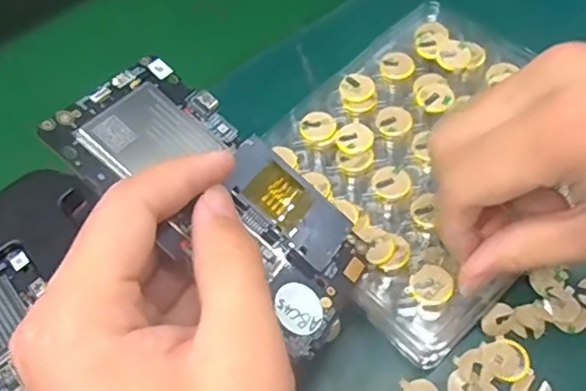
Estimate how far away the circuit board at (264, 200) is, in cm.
23.0
